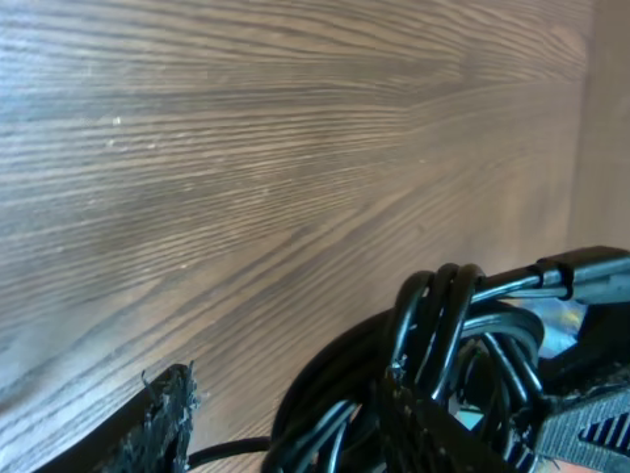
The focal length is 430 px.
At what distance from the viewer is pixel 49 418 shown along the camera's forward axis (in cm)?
18.4

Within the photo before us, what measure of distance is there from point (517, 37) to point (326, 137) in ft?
1.255

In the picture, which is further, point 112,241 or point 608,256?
point 112,241

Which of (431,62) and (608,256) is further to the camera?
(431,62)

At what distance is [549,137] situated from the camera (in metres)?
0.700

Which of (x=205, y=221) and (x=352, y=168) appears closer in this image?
(x=205, y=221)

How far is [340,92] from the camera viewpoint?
30.0cm

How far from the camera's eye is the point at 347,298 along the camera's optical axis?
346 mm

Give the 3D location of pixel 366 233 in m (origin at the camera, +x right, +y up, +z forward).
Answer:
(0.042, 0.003, 0.352)

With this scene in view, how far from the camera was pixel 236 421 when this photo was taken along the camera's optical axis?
27.5 centimetres

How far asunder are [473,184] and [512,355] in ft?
1.290

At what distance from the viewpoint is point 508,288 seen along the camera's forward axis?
0.141 m

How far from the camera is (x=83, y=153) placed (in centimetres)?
17.8

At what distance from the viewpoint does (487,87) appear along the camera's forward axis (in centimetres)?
48.7

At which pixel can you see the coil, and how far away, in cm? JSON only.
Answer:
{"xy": [448, 327], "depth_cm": 12.1}

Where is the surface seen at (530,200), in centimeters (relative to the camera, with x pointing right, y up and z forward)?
(33.6, 5.6, 68.3)

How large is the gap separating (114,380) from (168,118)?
13.2 cm

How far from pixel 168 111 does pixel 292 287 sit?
142 mm
